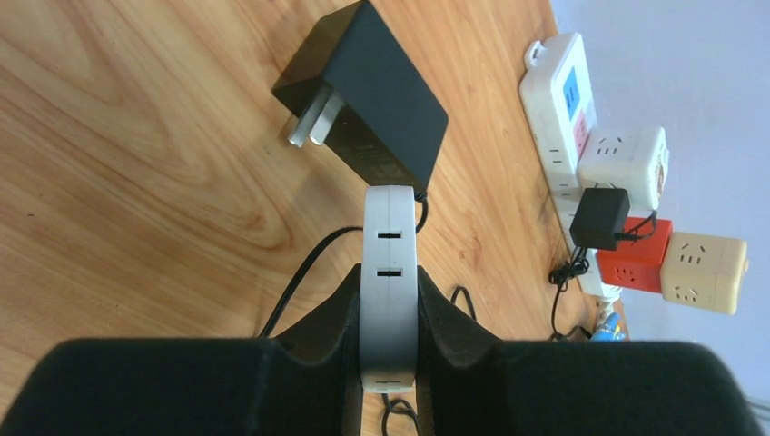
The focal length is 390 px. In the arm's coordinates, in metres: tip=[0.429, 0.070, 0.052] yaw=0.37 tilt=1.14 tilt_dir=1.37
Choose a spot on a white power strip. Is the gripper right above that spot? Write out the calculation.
White power strip: pixel (554, 90)
Spot straight below the gripper: (320, 261)
Offset right in the image ≈ 0.194 m
Offset up in the image ≈ 0.121 m
Image right, in the arm's axes = (cos(yaw), sin(yaw)) = (cos(0.37), sin(0.37)) = (0.932, 0.362)
Image up, in the arm's axes = (-sin(yaw), cos(yaw)) = (-0.362, 0.932)
Move = offset right * image right + offset up * image up = 0.194 * (0.932, 0.362) + 0.121 * (-0.362, 0.932) = (0.137, 0.183) m
Goal = tip + move = (0.429, 0.070) + (0.137, 0.183) = (0.566, 0.253) m
Distance to move = sqrt(0.137^2 + 0.183^2) = 0.229 m
Lined up (within 0.02 m)? 0.229 >= 0.02, so no
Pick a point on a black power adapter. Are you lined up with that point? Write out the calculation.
Black power adapter: pixel (354, 90)
Spot straight below the gripper: (320, 261)
Offset right in the image ≈ -0.013 m, after correcting for the viewing angle (in raw pixels, the point is right of the landing spot)
Offset up in the image ≈ 0.067 m
Image right, in the arm's axes = (cos(yaw), sin(yaw)) = (cos(0.37), sin(0.37)) = (0.932, 0.362)
Image up, in the arm's axes = (-sin(yaw), cos(yaw)) = (-0.362, 0.932)
Move = offset right * image right + offset up * image up = -0.013 * (0.932, 0.362) + 0.067 * (-0.362, 0.932) = (-0.036, 0.058) m
Goal = tip + move = (0.429, 0.070) + (-0.036, 0.058) = (0.393, 0.128) m
Distance to move = sqrt((-0.036)^2 + 0.058^2) = 0.068 m
Lined up (within 0.02 m)? 0.068 >= 0.02, so no
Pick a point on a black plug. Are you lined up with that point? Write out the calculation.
Black plug: pixel (605, 204)
Spot straight below the gripper: (320, 261)
Offset right in the image ≈ 0.255 m
Offset up in the image ≈ 0.035 m
Image right, in the arm's axes = (cos(yaw), sin(yaw)) = (cos(0.37), sin(0.37)) = (0.932, 0.362)
Image up, in the arm's axes = (-sin(yaw), cos(yaw)) = (-0.362, 0.932)
Move = offset right * image right + offset up * image up = 0.255 * (0.932, 0.362) + 0.035 * (-0.362, 0.932) = (0.225, 0.125) m
Goal = tip + move = (0.429, 0.070) + (0.225, 0.125) = (0.654, 0.195) m
Distance to move = sqrt(0.225^2 + 0.125^2) = 0.257 m
Lined up (within 0.02 m)? 0.257 >= 0.02, so no
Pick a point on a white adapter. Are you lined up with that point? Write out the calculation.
White adapter: pixel (624, 163)
Spot straight below the gripper: (320, 261)
Offset right in the image ≈ 0.254 m
Offset up in the image ≈ 0.070 m
Image right, in the arm's axes = (cos(yaw), sin(yaw)) = (cos(0.37), sin(0.37)) = (0.932, 0.362)
Image up, in the arm's axes = (-sin(yaw), cos(yaw)) = (-0.362, 0.932)
Move = offset right * image right + offset up * image up = 0.254 * (0.932, 0.362) + 0.070 * (-0.362, 0.932) = (0.211, 0.157) m
Goal = tip + move = (0.429, 0.070) + (0.211, 0.157) = (0.640, 0.227) m
Distance to move = sqrt(0.211^2 + 0.157^2) = 0.263 m
Lined up (within 0.02 m)? 0.263 >= 0.02, so no
